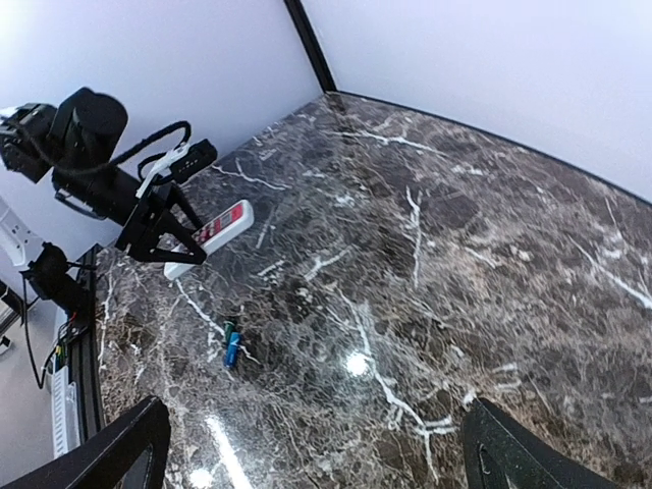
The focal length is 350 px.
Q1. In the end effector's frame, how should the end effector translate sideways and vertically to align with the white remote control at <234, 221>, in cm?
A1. It's 9.6 cm to the left and 5.8 cm down.

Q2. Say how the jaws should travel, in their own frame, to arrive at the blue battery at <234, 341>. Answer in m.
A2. Using the gripper's own axes, the move from the fingertips to the blue battery at <234, 341> is 0.096 m to the left, 0.180 m down and 0.239 m forward.

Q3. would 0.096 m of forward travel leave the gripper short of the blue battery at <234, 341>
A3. Yes.

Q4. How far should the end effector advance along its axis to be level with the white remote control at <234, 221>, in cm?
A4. 30.6 cm ahead.

